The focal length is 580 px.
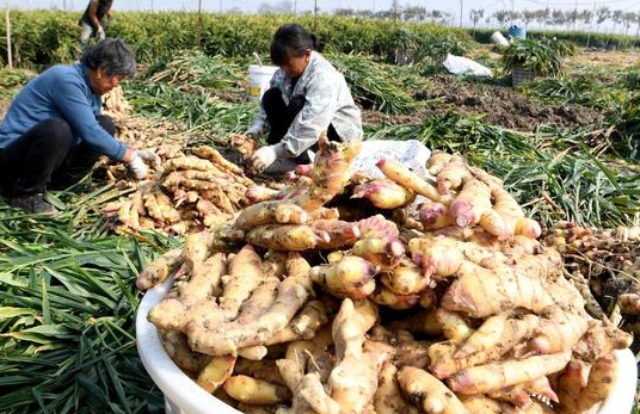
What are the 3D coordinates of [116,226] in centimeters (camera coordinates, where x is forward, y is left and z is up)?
(326, 114, -11)

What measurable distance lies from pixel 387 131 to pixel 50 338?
4200 millimetres

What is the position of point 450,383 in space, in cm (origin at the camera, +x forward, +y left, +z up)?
(116, -26, -35)

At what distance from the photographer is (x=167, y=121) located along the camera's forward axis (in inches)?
232

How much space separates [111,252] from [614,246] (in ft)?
7.46

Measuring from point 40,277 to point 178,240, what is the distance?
0.74 metres

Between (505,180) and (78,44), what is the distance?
11154 millimetres

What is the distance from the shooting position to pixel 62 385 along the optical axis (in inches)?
76.3

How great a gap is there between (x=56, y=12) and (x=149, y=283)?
52.1ft

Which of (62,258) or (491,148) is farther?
(491,148)

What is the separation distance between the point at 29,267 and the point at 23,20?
12.6 meters

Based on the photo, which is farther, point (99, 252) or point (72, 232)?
point (72, 232)

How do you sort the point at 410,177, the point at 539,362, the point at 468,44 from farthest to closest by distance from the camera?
the point at 468,44 > the point at 410,177 > the point at 539,362

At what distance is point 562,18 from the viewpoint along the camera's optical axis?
6101cm

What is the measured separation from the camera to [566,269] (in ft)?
8.37

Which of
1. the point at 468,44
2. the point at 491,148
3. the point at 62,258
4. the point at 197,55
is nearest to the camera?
the point at 62,258

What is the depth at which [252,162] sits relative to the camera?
13.5 feet

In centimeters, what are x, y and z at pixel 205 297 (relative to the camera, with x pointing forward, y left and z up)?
(138, 27, -21)

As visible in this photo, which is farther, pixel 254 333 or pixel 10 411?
pixel 10 411

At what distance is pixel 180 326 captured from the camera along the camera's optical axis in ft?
4.08

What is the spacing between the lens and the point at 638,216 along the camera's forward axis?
3.32 m

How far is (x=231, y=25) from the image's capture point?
1550 cm

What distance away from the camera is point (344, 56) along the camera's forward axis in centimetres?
1070
